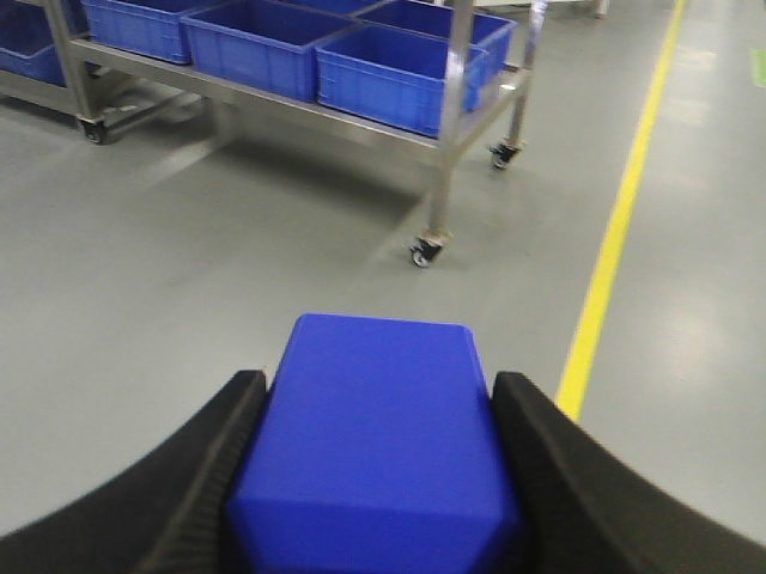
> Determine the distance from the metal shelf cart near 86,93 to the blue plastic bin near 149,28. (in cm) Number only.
45.0
